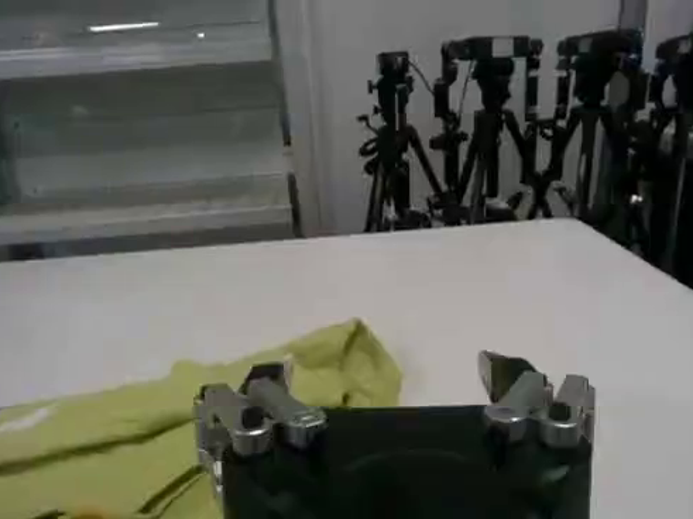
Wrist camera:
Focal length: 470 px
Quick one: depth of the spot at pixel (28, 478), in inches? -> Looks like 11.9in.
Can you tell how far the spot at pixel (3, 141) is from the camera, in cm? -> Around 145.0cm.
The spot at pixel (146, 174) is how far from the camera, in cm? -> Approximately 147.9cm.
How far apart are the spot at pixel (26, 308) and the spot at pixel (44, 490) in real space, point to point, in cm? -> 33.3cm
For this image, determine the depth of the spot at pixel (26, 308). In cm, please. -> Its depth is about 55.8cm.
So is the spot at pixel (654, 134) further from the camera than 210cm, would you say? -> no
